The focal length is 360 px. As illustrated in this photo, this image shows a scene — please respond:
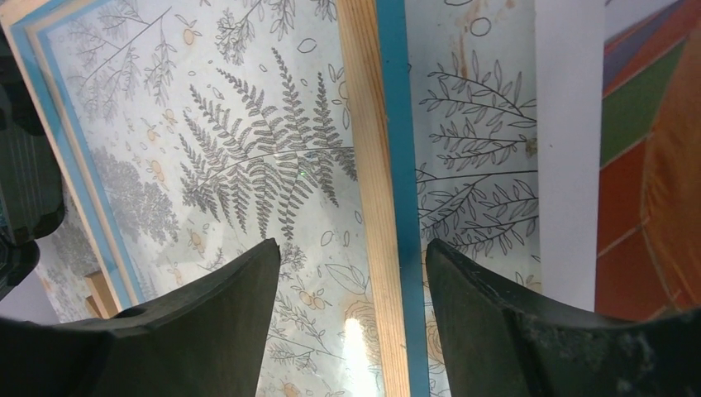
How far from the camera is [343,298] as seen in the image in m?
0.195

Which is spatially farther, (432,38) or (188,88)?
(188,88)

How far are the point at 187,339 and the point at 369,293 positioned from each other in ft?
0.401

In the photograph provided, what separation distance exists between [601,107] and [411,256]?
0.276 feet

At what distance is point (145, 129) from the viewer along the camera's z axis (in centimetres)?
25.0

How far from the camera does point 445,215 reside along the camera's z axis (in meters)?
0.143

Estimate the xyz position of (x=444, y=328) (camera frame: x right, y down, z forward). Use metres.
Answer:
(0.030, 0.041, 0.117)

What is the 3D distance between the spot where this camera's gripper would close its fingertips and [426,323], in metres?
0.054

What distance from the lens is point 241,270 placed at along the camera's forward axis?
0.345 ft

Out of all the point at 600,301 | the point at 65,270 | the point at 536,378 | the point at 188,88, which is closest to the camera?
the point at 536,378

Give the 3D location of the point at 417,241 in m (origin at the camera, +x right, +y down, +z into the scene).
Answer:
(0.026, 0.016, 0.149)

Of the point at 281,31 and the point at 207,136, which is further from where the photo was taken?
the point at 207,136

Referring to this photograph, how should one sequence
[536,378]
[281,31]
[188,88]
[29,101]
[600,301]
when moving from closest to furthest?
[536,378]
[600,301]
[281,31]
[188,88]
[29,101]

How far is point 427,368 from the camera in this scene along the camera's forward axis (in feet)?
0.564

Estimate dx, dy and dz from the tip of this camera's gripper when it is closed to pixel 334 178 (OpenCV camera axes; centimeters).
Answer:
(-0.8, -3.0, 1.9)

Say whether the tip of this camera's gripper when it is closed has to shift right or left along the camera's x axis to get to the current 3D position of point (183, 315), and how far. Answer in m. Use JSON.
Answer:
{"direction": "left", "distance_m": 0.033}

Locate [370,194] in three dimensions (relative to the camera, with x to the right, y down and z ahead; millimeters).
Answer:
(7, -3, 148)

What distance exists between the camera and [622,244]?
0.108 metres

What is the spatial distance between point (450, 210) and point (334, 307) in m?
0.095

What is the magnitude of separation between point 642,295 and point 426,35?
108 millimetres

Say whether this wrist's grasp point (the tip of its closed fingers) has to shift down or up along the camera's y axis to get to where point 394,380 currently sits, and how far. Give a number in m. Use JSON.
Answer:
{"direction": "down", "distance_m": 0.071}

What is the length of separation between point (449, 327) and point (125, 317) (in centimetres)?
8.8

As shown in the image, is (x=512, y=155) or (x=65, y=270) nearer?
(x=512, y=155)

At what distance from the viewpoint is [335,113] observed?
0.510ft

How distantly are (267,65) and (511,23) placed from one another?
107mm

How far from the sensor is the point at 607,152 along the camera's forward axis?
4.02 inches

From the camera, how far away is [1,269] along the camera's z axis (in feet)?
1.311
